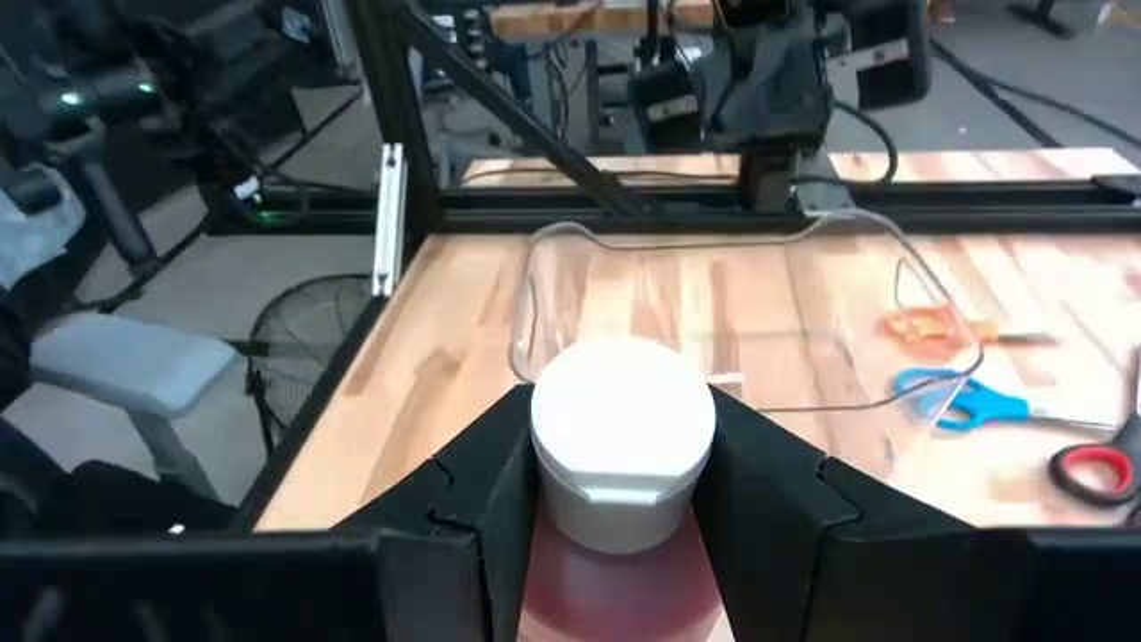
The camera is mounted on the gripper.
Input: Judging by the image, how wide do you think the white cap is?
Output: I'd say 2.8 cm.
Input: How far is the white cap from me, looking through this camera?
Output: Its depth is about 9.0 cm.
